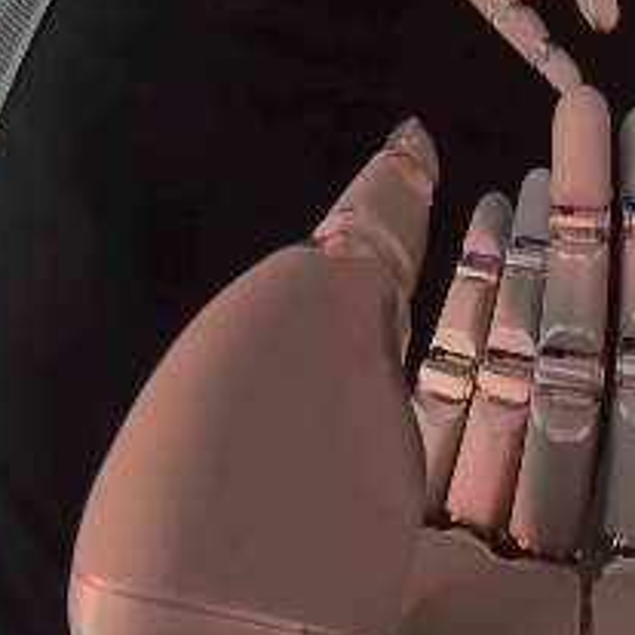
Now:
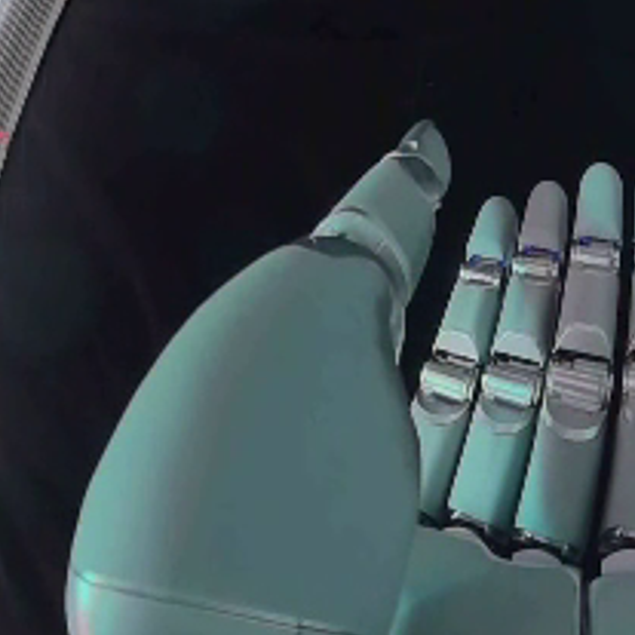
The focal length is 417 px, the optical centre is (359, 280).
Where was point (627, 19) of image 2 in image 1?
[604, 64]
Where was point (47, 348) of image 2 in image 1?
[18, 346]
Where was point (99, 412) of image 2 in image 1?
[68, 414]
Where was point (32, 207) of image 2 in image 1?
[9, 202]
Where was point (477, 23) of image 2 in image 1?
[456, 57]
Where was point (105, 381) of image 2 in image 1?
[75, 384]
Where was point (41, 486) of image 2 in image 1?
[7, 483]
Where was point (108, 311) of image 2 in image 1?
[81, 314]
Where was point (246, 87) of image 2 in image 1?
[227, 102]
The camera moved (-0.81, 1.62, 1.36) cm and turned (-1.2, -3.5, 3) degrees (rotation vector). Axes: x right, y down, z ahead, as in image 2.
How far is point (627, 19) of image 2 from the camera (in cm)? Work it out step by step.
In image 1: (604, 64)
Lens distortion: too large to triangulate
Depth by eye ≈ 54.1 cm
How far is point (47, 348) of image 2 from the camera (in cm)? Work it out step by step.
In image 1: (18, 346)
Lens distortion: too large to triangulate
Depth by eye ≈ 74.3 cm
